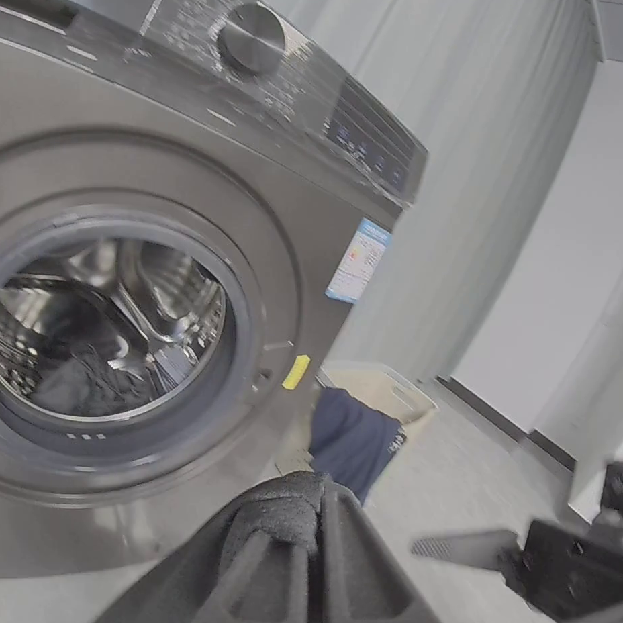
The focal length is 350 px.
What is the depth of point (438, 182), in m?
1.333
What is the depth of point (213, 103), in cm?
25.9
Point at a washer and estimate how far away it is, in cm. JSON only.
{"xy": [135, 198], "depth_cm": 27.6}
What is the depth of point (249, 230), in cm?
35.5
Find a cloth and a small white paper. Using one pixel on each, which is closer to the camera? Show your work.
Cloth: pixel (354, 438), depth ≈ 72.7 cm
Small white paper: pixel (368, 245), depth ≈ 45.3 cm
Depths: 45.3 < 72.7
Closer: small white paper
